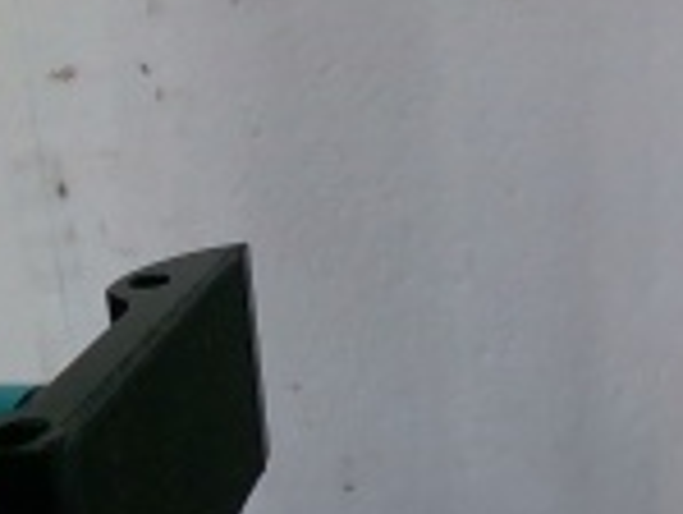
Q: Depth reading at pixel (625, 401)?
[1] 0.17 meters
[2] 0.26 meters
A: [2] 0.26 meters
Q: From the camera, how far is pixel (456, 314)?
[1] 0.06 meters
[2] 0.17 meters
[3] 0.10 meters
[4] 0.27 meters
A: [4] 0.27 meters
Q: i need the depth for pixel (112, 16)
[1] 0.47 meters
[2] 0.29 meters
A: [2] 0.29 meters
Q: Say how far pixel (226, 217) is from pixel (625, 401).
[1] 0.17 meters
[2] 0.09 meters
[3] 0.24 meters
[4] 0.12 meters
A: [4] 0.12 meters
